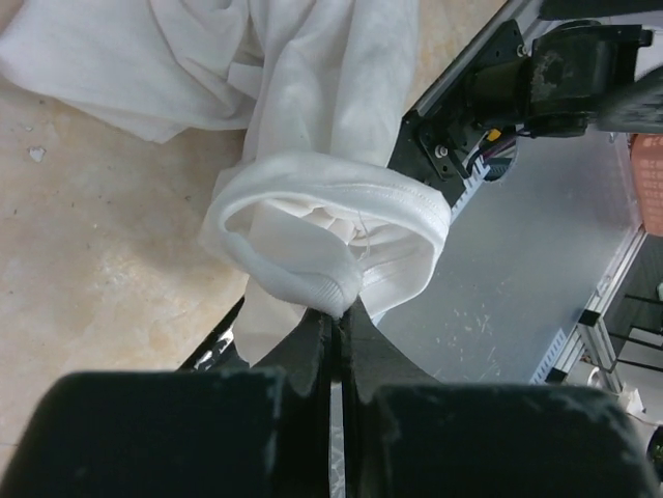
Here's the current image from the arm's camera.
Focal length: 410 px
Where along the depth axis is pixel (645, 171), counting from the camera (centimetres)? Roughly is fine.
About 71 centimetres from the camera.
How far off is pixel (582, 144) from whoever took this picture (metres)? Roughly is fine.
Pixel (582, 144) sits about 0.61 metres away.
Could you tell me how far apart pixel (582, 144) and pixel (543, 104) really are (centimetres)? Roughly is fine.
It comes to 33 centimetres.
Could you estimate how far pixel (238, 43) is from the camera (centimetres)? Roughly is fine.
It's about 27 centimetres away.
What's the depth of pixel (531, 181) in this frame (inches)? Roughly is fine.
About 21 inches.
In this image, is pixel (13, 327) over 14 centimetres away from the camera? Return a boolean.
true
